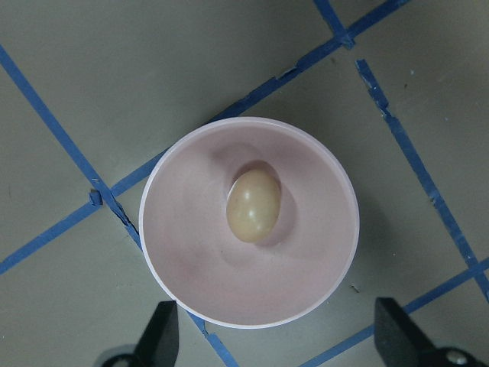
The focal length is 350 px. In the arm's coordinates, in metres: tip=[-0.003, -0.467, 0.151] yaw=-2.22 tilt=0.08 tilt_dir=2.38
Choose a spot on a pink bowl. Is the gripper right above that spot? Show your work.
Pink bowl: at (234, 283)
Going straight down, the gripper lands at: (264, 234)
Offset right in the image ≈ -0.023 m
Offset up in the image ≈ -0.044 m
Image right, in the arm's axes = (cos(yaw), sin(yaw)) = (cos(-2.22), sin(-2.22)) = (-0.605, -0.797)
Image up, in the arm's axes = (-sin(yaw), cos(yaw)) = (0.797, -0.605)
Move = offset right · image right + offset up · image up = -0.023 · (-0.605, -0.797) + (-0.044) · (0.797, -0.605) = (-0.021, 0.045) m
New position = tip + move = (-0.003, -0.467) + (-0.021, 0.045) = (-0.024, -0.422) m
Distance to move = √((-0.021)² + 0.045²) = 0.050 m
Lined up (within 0.02 m)? 0.050 ≥ 0.02, so no
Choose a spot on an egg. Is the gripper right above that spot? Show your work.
Egg: at (254, 198)
Going straight down, the gripper lands at: (264, 234)
Offset right in the image ≈ -0.008 m
Offset up in the image ≈ 0.027 m
Image right, in the arm's axes = (cos(yaw), sin(yaw)) = (cos(-2.22), sin(-2.22)) = (-0.605, -0.797)
Image up, in the arm's axes = (-sin(yaw), cos(yaw)) = (0.797, -0.605)
Move = offset right · image right + offset up · image up = -0.008 · (-0.605, -0.797) + 0.027 · (0.797, -0.605) = (0.026, -0.010) m
New position = tip + move = (-0.003, -0.467) + (0.026, -0.010) = (0.023, -0.477) m
Distance to move = √(0.026² + (-0.010)²) = 0.028 m
Lined up (within 0.02 m)? 0.028 ≥ 0.02, so no
